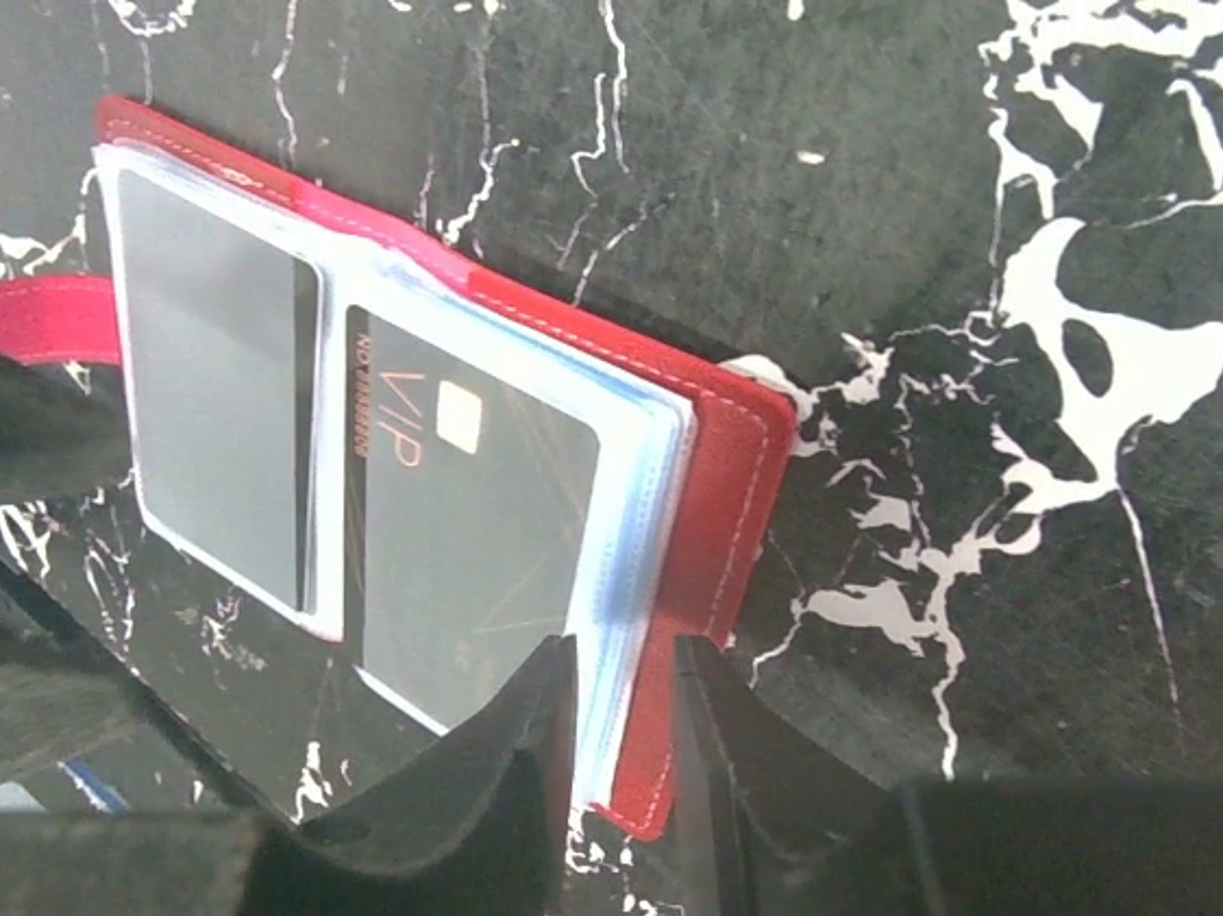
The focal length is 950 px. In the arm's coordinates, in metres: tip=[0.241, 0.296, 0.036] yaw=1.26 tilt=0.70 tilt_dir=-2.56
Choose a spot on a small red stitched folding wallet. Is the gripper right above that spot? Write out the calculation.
Small red stitched folding wallet: pixel (33, 314)
Going straight down, the gripper lands at: (678, 605)
Error right in the image ~ -0.161 m
Error up in the image ~ 0.034 m
Image right, in the arm's axes = (cos(yaw), sin(yaw)) = (cos(1.26), sin(1.26)) = (0.306, 0.952)
Image up, in the arm's axes = (-sin(yaw), cos(yaw)) = (-0.952, 0.306)
Move = error right * image right + error up * image up = -0.161 * (0.306, 0.952) + 0.034 * (-0.952, 0.306) = (-0.082, -0.143) m
Goal = tip + move = (0.241, 0.296) + (-0.082, -0.143) = (0.159, 0.153) m
Distance to move = sqrt((-0.082)**2 + (-0.143)**2) = 0.165 m
Lined up (within 0.02 m)? 0.165 >= 0.02, so no
